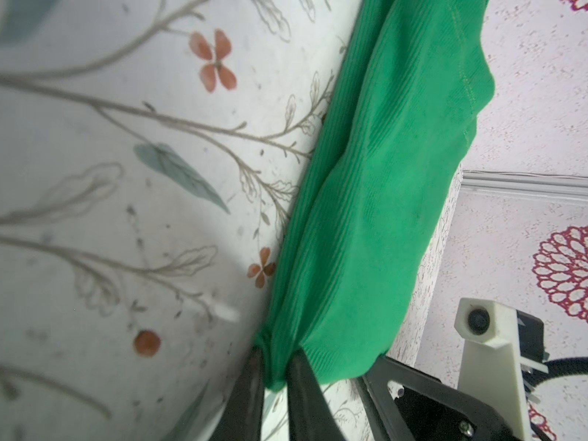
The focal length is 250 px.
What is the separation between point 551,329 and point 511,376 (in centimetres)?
55.4

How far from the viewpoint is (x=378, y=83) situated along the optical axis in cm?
11.1

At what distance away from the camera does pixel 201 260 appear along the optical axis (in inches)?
2.77

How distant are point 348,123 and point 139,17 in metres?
0.08

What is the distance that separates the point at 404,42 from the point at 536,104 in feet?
1.88

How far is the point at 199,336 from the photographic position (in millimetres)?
74

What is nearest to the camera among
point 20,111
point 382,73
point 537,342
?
point 20,111

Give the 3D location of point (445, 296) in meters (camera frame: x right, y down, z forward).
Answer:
(0.382, 0.181, 0.657)

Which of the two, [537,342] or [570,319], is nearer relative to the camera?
[537,342]

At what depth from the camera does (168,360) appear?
0.07m

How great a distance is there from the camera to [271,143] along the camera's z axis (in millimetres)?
85

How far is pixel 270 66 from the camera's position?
0.08 m

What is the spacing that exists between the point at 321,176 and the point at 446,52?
4.11 inches

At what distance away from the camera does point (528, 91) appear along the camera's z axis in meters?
0.48

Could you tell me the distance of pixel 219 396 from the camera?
86 mm

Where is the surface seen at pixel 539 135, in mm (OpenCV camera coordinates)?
(512, -167, 552)

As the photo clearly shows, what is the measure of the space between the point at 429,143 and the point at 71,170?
0.17 m

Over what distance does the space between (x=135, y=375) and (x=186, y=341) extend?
14 mm

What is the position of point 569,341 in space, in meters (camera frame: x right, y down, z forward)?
(0.550, 0.227, 0.535)

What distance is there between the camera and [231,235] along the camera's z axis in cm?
7.7

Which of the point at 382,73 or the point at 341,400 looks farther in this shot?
the point at 341,400

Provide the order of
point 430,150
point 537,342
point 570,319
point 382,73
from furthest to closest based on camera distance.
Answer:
1. point 570,319
2. point 537,342
3. point 430,150
4. point 382,73

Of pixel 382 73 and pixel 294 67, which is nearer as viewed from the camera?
pixel 294 67
